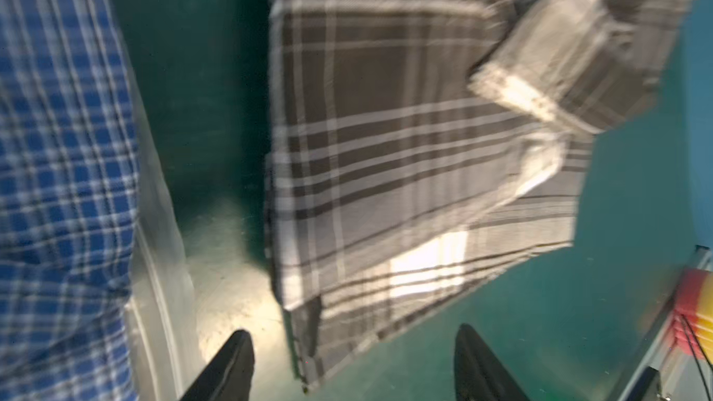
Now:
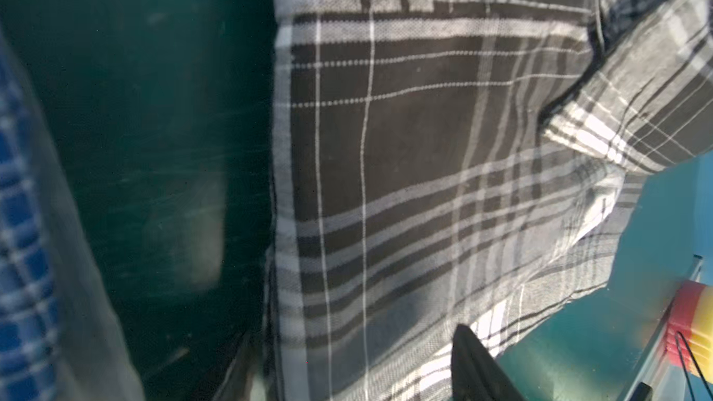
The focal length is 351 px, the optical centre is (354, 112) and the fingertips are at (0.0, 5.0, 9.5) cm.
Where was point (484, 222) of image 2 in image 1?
[430, 153]
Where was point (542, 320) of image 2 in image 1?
[506, 265]
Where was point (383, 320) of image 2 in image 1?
[351, 213]
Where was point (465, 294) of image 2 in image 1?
[419, 211]
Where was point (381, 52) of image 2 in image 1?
[337, 17]
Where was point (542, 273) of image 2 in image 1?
[501, 221]
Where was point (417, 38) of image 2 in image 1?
[362, 8]
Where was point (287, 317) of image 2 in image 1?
[280, 197]
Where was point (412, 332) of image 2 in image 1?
[375, 229]
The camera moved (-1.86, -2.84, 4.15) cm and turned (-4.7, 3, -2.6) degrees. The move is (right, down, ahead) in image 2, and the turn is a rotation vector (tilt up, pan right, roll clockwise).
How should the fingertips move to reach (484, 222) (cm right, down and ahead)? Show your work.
Match in image 1: (430, 153)
Lens distortion: small
Corrected for the turn = (430, 153) rotated by (4.7, -3, 2.6) degrees = (409, 127)
Parallax in y = 127 - 222 = -95 px
Pixels from centre = 127 - 112 = 15 px
Depth = (focal length * move down - pixels from centre * move ahead) / parallax = (351 * (-2.84) - 15 * 4.15) / (-95) = (-996.84 - 62.25) / (-95) = -1059.09 / (-95) = 11.1 cm
Right of the camera ≈ 4.2 cm
Down from the camera ≈ 3.3 cm
Offset = (right, down, depth) - fingertips = (4.2, 3.3, 11.1) - (0.0, 5.0, 9.5) = (4.2, -1.7, 1.6) cm
Would closing now pinch that exact spot? no
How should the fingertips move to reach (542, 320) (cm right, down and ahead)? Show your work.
Match in image 1: (506, 265)
Lens distortion: small
Corrected for the turn = (506, 265) rotated by (4.7, -3, 2.6) degrees = (474, 235)
Parallax in y = 235 - 320 = -85 px
Pixels from centre = 235 - 112 = 123 px
Depth = (focal length * move down - pixels from centre * move ahead) / parallax = (351 * (-2.84) - 123 * 4.15) / (-85) = (-996.84 - 510.45) / (-85) = -1507.29 / (-85) = 17.7 cm
Right of the camera ≈ 9.5 cm
Down from the camera ≈ 9.8 cm
Offset = (right, down, depth) - fingertips = (9.5, 9.8, 17.7) - (0.0, 5.0, 9.5) = (9.5, 4.8, 8.2) cm
Would closing now pinch that exact spot? no
